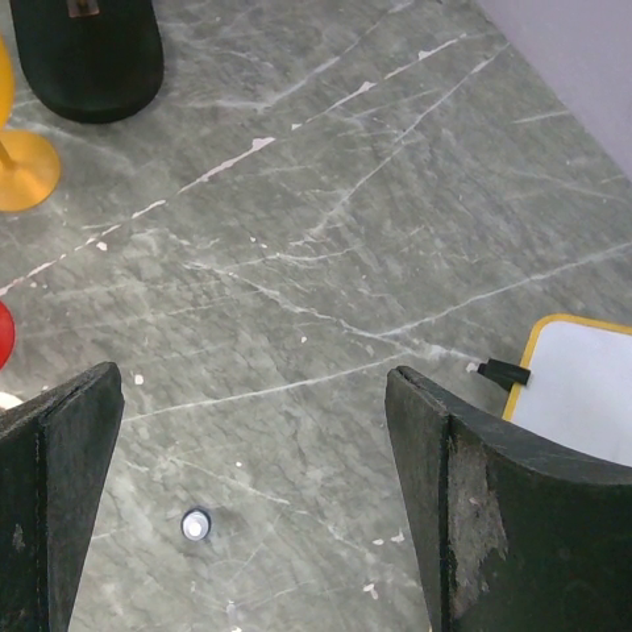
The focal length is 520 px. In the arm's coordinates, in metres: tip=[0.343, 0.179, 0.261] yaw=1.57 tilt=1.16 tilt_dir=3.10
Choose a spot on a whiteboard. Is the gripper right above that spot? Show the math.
Whiteboard: pixel (603, 394)
Spot straight below the gripper: (232, 424)
Offset right in the picture ≈ 0.262 m
Offset up in the picture ≈ 0.021 m
Picture right, in the arm's axes = (cos(yaw), sin(yaw)) = (cos(1.57), sin(1.57)) = (0.001, 1.000)
Picture up, in the arm's axes = (-sin(yaw), cos(yaw)) = (-1.000, 0.001)
Move = offset right · picture right + offset up · picture up = 0.262 · (0.001, 1.000) + 0.021 · (-1.000, 0.001) = (-0.021, 0.262) m
Goal = tip + move = (0.343, 0.179) + (-0.021, 0.262) = (0.322, 0.441) m
Distance to move = √((-0.021)² + 0.262²) = 0.263 m
Lined up (within 0.02 m)? 0.263 ≥ 0.02, so no
